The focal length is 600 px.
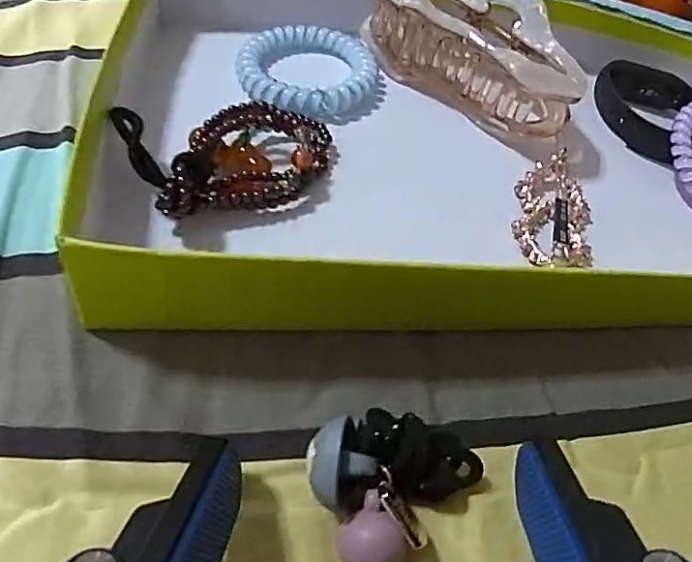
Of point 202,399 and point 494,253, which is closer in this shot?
point 202,399

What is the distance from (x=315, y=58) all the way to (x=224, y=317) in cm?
12.7

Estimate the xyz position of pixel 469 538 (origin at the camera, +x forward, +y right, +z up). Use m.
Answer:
(0.127, 0.028, -0.060)

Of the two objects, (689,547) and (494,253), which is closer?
(689,547)

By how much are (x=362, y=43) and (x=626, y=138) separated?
0.116 metres

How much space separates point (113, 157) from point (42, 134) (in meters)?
0.045

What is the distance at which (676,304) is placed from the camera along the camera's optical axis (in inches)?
6.20

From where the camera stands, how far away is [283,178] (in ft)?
0.554

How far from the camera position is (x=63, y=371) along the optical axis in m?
0.134

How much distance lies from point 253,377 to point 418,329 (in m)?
0.045

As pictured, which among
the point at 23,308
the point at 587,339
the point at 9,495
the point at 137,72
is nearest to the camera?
the point at 9,495

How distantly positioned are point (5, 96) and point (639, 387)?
0.237 meters

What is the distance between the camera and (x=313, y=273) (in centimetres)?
12.7

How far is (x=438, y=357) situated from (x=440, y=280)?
0.030 m

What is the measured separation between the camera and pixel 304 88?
0.194 m

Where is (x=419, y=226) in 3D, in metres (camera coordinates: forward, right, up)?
(0.178, 0.022, 0.016)

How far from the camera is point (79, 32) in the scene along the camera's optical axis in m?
0.216

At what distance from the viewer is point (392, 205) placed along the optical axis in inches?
7.11

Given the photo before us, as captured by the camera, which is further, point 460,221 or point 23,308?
point 460,221

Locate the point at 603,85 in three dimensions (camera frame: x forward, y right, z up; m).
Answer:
(0.230, 0.110, 0.085)

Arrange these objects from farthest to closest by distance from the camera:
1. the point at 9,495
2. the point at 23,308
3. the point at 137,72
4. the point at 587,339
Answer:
the point at 137,72, the point at 587,339, the point at 23,308, the point at 9,495

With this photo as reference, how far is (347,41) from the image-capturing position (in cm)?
22.0

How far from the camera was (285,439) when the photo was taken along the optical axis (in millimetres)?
135
